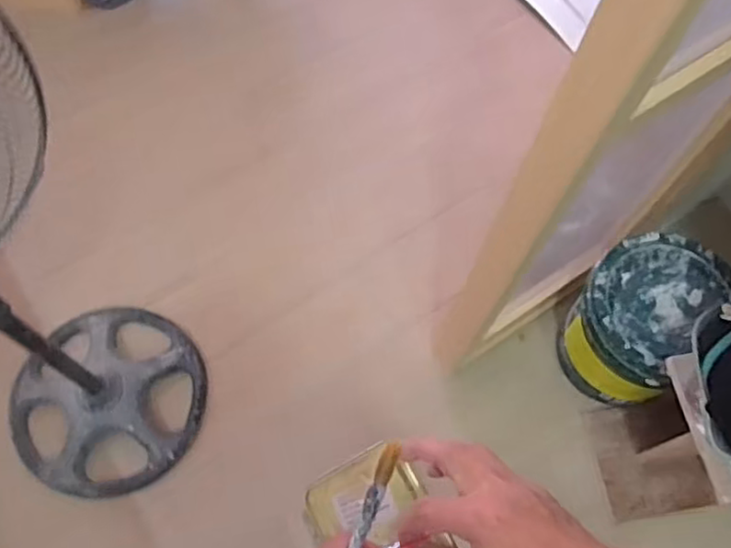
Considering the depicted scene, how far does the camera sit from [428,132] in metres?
1.609

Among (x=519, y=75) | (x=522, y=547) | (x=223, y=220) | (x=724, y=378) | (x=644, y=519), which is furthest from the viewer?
(x=519, y=75)

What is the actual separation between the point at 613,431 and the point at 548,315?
29.4cm

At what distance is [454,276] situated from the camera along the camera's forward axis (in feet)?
4.980

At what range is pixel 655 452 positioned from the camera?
131.4 centimetres

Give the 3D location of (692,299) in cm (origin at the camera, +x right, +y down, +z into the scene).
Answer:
(62.8, 4.8, 124.1)

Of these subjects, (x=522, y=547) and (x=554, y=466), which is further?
(x=554, y=466)

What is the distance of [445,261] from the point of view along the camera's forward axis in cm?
152.4

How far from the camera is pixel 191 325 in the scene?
1.457 metres

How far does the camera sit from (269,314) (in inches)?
58.83

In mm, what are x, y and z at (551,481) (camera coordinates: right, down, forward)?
(385, 429, 1343)

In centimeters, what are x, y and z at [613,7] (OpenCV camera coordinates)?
(20.6, -22.0, 53.6)

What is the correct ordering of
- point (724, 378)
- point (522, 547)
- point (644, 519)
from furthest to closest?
point (644, 519) > point (724, 378) > point (522, 547)

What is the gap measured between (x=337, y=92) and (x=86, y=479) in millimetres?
1032

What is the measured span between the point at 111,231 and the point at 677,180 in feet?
3.864

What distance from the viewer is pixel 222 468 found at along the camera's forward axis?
1358 millimetres

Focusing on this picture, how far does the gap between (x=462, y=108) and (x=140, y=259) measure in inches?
34.11

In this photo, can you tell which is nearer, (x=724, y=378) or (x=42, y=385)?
(x=724, y=378)

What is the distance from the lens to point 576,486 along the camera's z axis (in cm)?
134.2

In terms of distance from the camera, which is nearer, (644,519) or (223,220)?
(644,519)

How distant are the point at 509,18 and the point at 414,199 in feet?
2.082

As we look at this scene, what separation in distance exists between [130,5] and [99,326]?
3.062 feet

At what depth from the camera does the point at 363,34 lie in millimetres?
1693
